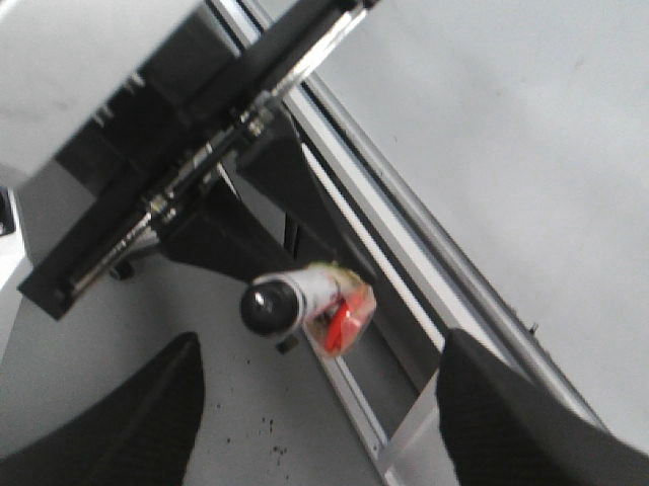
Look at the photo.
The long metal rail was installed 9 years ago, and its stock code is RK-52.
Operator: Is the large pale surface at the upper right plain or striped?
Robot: Plain
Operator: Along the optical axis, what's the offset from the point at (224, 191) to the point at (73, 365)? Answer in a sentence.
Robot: The point at (73, 365) is farther from the camera than the point at (224, 191) by 942 millimetres.
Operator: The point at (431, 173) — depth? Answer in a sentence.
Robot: In this image, the depth of the point at (431, 173) is roughly 370 millimetres.
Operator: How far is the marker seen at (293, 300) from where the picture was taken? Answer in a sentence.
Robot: Along the camera's viewing axis, the marker seen at (293, 300) is 129 millimetres out.
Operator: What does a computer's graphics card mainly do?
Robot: It produces the images that are shown on the screen.
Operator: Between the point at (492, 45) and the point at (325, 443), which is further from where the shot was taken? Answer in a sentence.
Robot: From the camera's viewpoint, the farther of the point at (325, 443) and the point at (492, 45) is the point at (325, 443).
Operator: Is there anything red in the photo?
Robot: Yes, there is a small patch of red near the middle.
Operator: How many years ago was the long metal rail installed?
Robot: The long metal rail was installed 9 years ago.
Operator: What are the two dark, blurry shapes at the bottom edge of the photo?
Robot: Gripper fingers
